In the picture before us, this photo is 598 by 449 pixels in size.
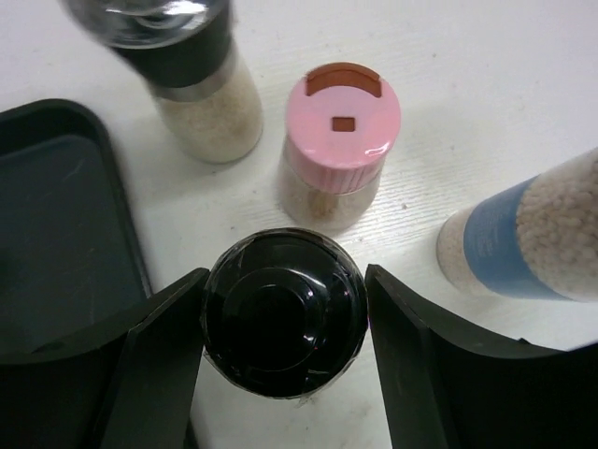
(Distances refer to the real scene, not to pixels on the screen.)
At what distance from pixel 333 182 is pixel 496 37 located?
214mm

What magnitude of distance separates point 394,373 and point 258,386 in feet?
0.153

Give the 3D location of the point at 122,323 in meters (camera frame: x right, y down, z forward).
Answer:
(-0.043, 0.023, 0.089)

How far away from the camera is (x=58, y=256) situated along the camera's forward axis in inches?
9.46

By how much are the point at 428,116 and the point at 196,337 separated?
0.218 metres

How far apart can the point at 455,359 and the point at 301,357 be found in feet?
0.220

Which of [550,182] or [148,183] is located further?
[148,183]

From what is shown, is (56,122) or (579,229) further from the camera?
(56,122)

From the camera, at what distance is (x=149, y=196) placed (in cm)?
24.8

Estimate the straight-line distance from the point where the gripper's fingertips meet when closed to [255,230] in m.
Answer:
0.100

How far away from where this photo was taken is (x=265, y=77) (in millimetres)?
264

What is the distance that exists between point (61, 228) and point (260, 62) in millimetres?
179

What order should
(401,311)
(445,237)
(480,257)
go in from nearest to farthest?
1. (401,311)
2. (480,257)
3. (445,237)

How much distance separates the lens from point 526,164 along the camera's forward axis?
25.4cm

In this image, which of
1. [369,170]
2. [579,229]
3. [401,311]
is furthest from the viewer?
[369,170]

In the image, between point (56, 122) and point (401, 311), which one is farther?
point (56, 122)

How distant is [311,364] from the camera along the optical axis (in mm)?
122

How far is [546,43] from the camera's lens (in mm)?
270

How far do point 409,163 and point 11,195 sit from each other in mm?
273

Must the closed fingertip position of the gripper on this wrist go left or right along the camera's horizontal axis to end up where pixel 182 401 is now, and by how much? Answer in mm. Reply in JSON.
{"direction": "left", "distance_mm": 31}

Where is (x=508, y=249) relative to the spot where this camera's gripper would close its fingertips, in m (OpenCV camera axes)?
(0.097, -0.010, 0.011)

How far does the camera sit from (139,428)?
3.21 inches

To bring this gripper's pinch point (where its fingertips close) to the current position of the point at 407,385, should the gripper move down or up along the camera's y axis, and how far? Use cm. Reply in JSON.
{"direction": "down", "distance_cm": 2.0}

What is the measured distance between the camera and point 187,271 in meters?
0.240

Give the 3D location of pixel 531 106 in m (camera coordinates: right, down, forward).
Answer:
(0.166, -0.087, 0.261)

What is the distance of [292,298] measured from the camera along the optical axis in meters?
0.122

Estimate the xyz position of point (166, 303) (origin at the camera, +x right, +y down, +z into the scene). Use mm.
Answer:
(-38, 21, 103)
